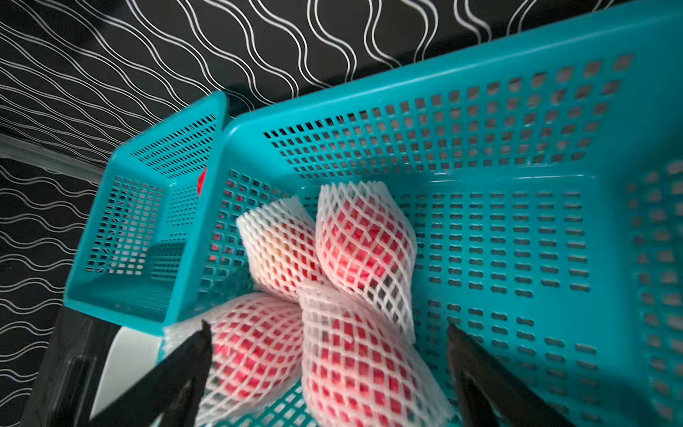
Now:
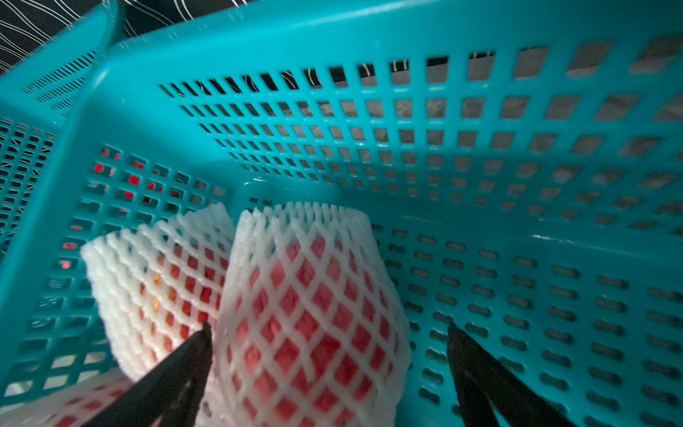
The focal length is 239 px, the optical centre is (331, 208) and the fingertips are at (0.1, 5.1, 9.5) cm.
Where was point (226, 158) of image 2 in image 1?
[291, 172]
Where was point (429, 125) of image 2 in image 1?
[407, 129]
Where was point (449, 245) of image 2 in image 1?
[434, 197]
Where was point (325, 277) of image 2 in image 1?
[365, 214]
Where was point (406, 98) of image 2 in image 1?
[395, 119]
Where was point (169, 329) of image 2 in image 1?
[288, 252]
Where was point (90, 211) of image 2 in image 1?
[226, 207]
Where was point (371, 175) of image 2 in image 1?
[383, 163]
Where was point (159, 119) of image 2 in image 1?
[258, 152]
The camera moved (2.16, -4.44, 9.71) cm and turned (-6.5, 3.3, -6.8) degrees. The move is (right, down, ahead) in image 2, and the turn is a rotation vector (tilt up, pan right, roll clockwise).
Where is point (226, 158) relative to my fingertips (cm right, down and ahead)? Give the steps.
Same point in image 1: (291, 172)
Lens distortion: small
Without the rotation = (291, 172) rotated by (6.5, -3.3, 6.8) degrees = (282, 138)
Parallax in x = 282 - 226 = 56 px
Pixels from centre = 282 - 331 = -49 px
Depth = (focal length * move right - pixels from centre * move ahead) / parallax = (239 * 2.16 - (-49) * 9.71) / 56 = (516.24 - (-475.79)) / 56 = 992.03 / 56 = 17.7 cm
Right of the camera: about -7.8 cm
Down from the camera: about -3.5 cm
Offset = (right, down, depth) - fingertips = (-7.8, -3.5, 17.7) - (0.1, 5.1, 9.5) = (-7.9, -8.6, 8.2) cm
Is that point where the fingertips would close? no
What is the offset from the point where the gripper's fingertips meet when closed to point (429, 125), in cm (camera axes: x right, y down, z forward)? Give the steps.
Same point in image 1: (407, 129)
Lens distortion: small, but non-square pixels can throw off triangulation
Depth: about 8.5 cm
Right of the camera: about 3.5 cm
Down from the camera: about -2.8 cm
Offset = (right, down, depth) - fingertips = (3.5, -2.8, 8.5) - (0.1, 5.1, 9.5) = (3.4, -7.9, -1.0) cm
Is that point where the fingertips would close? no
